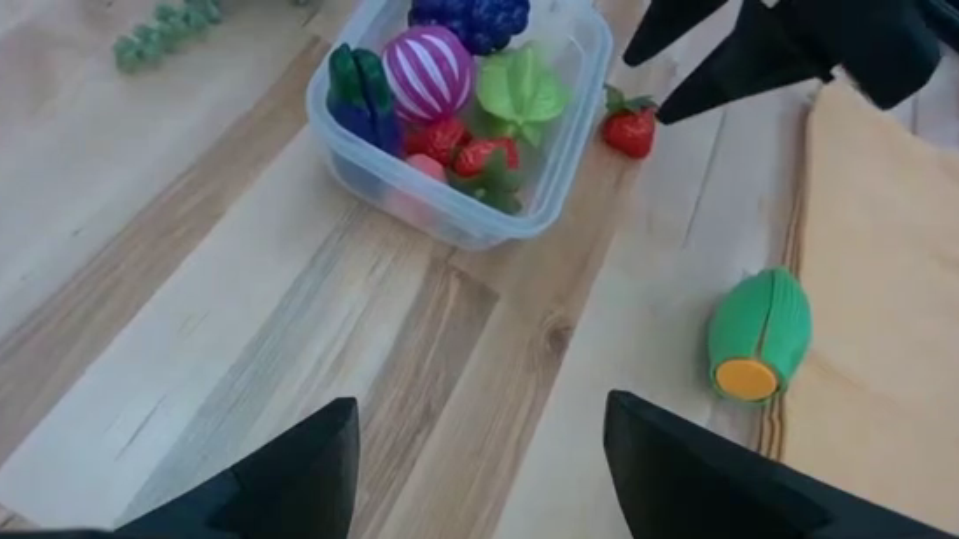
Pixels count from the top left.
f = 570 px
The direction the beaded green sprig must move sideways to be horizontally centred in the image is right.
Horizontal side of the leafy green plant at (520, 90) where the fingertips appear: left
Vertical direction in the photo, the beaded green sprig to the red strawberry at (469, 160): down.
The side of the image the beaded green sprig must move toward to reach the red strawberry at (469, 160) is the right.
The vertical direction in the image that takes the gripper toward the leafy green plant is up.
